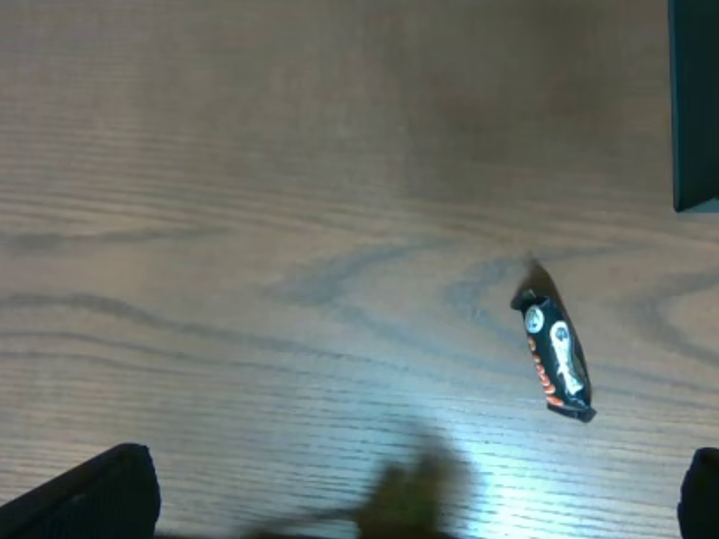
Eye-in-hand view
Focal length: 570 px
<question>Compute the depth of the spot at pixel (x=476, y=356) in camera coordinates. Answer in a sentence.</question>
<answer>The depth is 35.0 cm.</answer>
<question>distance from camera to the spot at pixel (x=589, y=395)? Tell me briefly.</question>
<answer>Looks like 31.5 cm.</answer>
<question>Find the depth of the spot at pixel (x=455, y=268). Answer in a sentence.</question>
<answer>I'd estimate 35.5 cm.</answer>
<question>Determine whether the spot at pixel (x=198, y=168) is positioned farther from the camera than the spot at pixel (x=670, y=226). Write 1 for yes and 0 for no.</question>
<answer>1</answer>
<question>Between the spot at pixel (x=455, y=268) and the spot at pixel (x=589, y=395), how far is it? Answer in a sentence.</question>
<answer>I get 10.9 cm.</answer>
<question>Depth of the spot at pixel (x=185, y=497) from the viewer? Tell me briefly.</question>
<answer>Approximately 38.1 cm.</answer>
